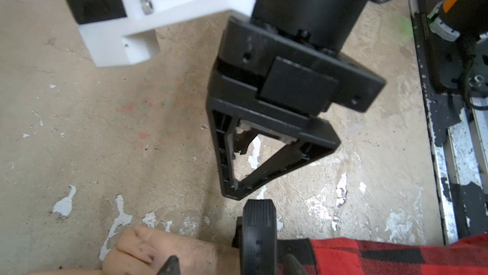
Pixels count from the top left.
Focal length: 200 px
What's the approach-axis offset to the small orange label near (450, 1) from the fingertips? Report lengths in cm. 23.6
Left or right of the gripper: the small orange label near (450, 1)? right
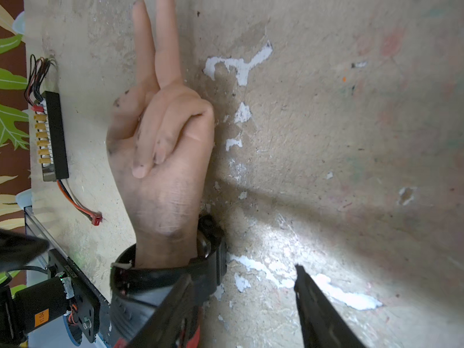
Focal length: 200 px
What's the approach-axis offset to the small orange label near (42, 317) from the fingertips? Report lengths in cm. 11.3
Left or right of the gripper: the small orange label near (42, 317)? left
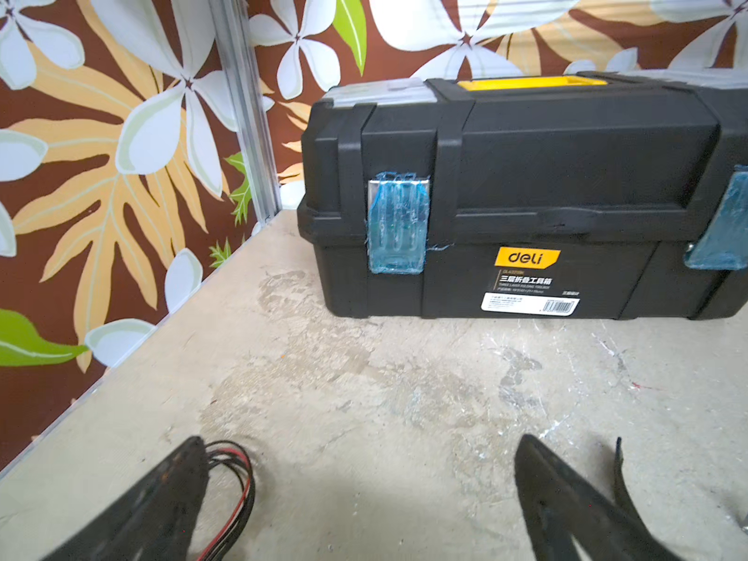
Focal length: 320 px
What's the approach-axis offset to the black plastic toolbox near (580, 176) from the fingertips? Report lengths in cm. 17.1
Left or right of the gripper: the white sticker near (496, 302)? right
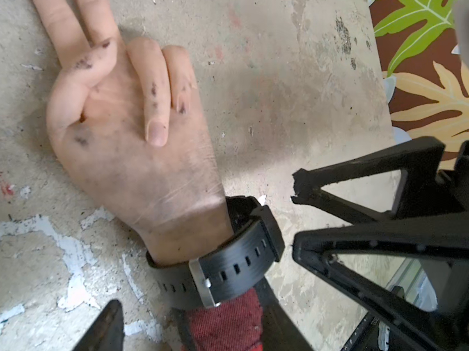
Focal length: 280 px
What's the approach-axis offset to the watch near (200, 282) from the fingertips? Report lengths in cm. 2.8
